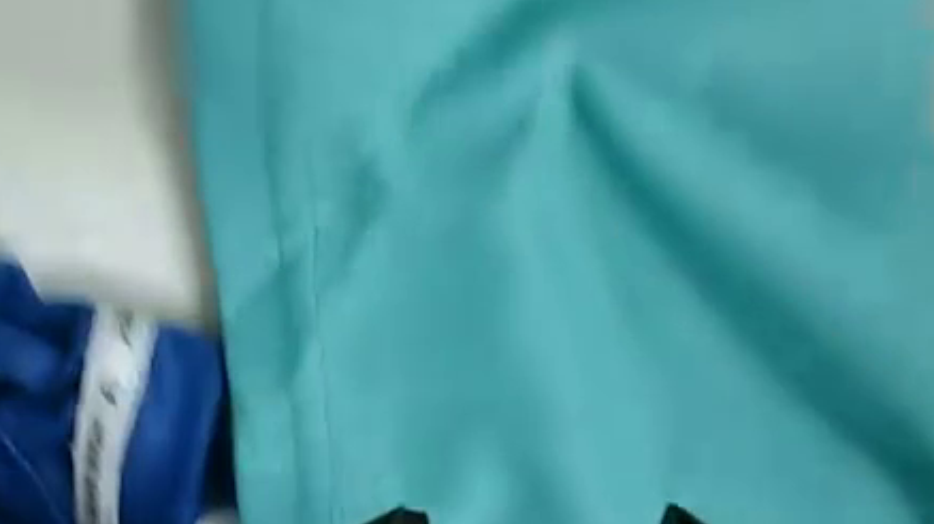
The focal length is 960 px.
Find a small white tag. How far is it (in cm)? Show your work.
Position in the image: (120, 346)
Edges: (73, 438), (126, 446)
Size in the image = √((126 - 73)² + (446 - 438)²) = 54 px
Actual size ≈ 1.1 cm
Depth = focal length × actual size / size in the image = 960 × 1.1 / 54 = 19.6 cm
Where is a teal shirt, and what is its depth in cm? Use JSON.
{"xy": [598, 233], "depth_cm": 18.9}
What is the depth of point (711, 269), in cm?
19.2
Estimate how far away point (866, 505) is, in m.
0.215
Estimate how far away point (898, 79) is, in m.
0.177
